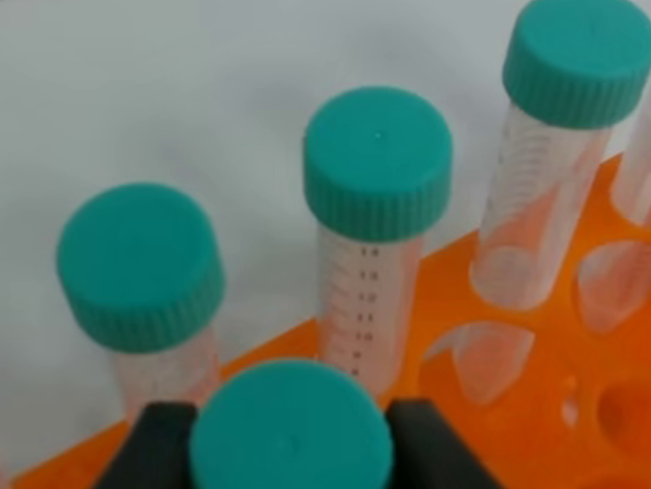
Figure out the depth difference between the point at column 119, row 117 and the closer tube seen at column 288, row 469
I need it in inches. Format: JSON
Answer: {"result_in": 7.8}
Which one is more in the foreground, the point at column 283, row 474 or the point at column 144, row 320? Format: JSON
Answer: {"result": "point at column 283, row 474"}
Answer this for the image: the point at column 558, row 217 closer to the camera than the point at column 195, row 418? Format: JSON
Answer: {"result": false}
Checking: how far is the point at column 305, row 259 from my camera right now, in inches? Format: JSON
Answer: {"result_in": 10.9}
